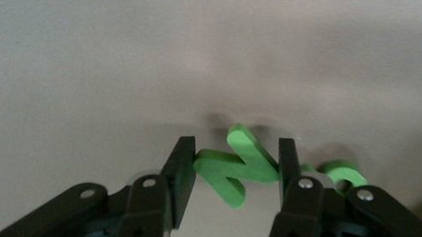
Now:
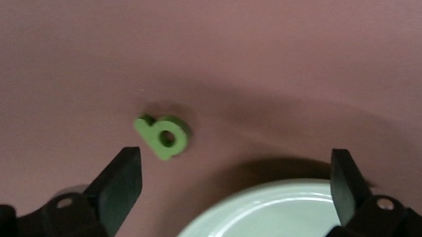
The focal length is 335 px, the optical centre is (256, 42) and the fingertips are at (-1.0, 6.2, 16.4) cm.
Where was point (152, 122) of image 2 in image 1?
[323, 172]
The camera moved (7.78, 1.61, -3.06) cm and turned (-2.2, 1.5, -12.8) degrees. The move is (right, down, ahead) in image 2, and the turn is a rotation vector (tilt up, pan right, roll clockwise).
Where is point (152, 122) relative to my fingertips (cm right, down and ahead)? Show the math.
Same point in image 1: (323, 172)
Lens distortion: small
Corrected for the turn = (323, 172) rotated by (2.2, -1.5, 12.8) degrees = (285, 167)
Shift in x = 285 - 152 = 133 px
Pixels from centre = 285 - 256 = 29 px
Depth = (focal length * move right - pixels from centre * move ahead) / shift = (335 * 7.78 - 29 * (-3.06)) / 133 = (2606.3 - (-88.74)) / 133 = 2695.04 / 133 = 20.3 cm
Right of the camera = (x - centre x) * depth / focal length = (152 - 256) * 20.3 / 335 = -6.3 cm
Down from the camera = (y - centre y) * depth / focal length = (122 - 42) * 20.3 / 335 = 4.8 cm
Offset = (right, down, depth) - fingertips = (-6.3, 4.8, 20.3) - (-1.0, 6.2, 16.4) = (-5.3, -1.4, 3.9) cm
Between the fingers? no
